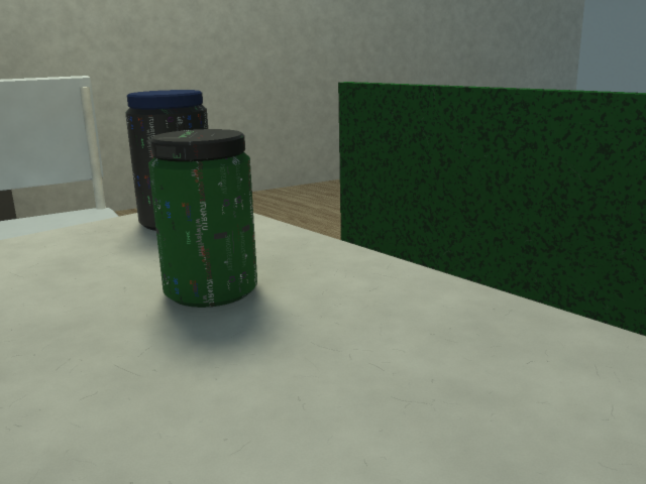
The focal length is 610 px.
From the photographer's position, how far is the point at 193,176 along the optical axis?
0.453m

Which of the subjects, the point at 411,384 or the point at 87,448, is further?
the point at 411,384

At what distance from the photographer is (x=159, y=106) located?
25.75 inches

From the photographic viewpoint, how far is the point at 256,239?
0.662 m

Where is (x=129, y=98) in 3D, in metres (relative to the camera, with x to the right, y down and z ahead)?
(-0.210, -0.156, 0.667)

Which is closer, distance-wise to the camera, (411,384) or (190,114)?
(411,384)

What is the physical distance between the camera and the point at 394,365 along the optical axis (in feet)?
1.297

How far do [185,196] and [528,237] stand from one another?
0.479 metres

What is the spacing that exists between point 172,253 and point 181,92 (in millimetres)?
274

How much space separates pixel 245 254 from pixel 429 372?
18.2cm

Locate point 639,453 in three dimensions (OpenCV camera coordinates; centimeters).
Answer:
(15.7, 10.5, 30.6)

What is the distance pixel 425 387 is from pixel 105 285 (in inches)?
12.23

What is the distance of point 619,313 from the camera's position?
70.3 centimetres

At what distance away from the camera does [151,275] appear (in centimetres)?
56.3

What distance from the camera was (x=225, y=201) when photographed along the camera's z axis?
1.531ft

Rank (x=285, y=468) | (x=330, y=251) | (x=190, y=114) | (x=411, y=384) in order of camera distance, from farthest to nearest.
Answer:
(x=190, y=114) → (x=330, y=251) → (x=411, y=384) → (x=285, y=468)

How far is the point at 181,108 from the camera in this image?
0.664 m
